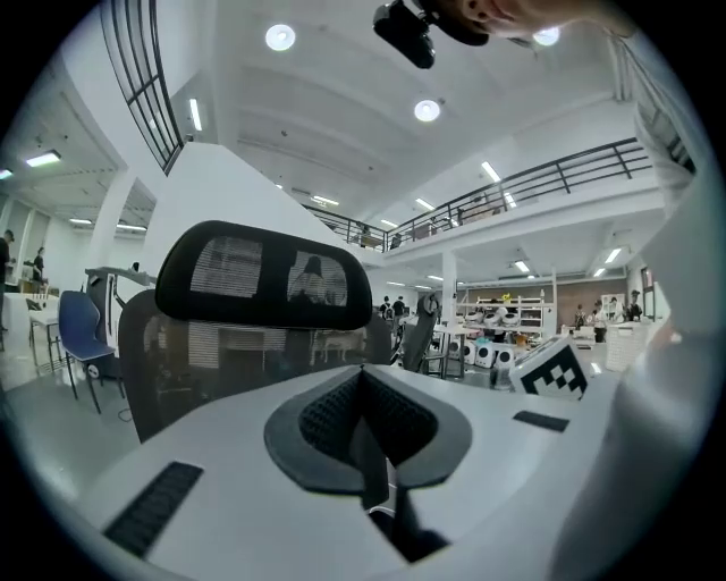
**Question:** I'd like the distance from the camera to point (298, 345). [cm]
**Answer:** 28.2 cm

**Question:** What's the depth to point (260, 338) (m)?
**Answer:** 0.252 m

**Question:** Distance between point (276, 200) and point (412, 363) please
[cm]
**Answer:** 304.4 cm

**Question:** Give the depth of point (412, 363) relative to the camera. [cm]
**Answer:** 99.1 cm

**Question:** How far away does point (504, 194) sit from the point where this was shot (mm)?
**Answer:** 2633 mm

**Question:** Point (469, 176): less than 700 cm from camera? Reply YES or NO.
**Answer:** YES

